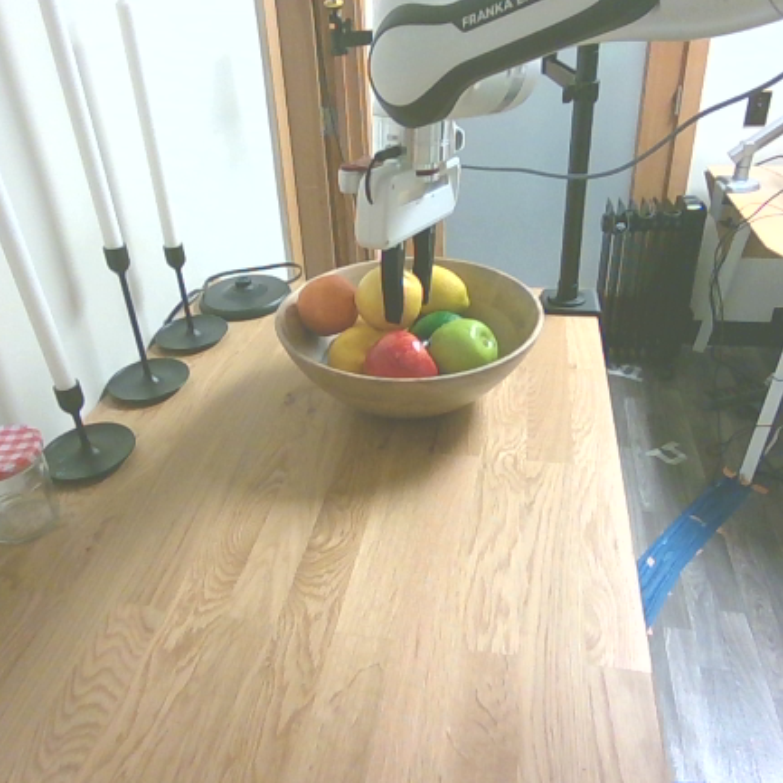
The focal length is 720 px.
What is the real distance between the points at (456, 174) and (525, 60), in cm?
29.9
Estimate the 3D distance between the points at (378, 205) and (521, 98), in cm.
16.7
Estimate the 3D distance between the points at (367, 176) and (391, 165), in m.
0.05
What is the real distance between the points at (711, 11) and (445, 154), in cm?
29.9
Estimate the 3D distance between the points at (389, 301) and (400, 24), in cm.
30.6
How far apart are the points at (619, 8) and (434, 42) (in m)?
0.14
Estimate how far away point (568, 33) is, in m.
0.52
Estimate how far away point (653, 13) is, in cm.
49.6
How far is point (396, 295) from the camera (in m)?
0.80
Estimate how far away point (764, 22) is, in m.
0.51
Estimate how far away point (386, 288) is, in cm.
80.1
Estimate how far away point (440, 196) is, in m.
0.82
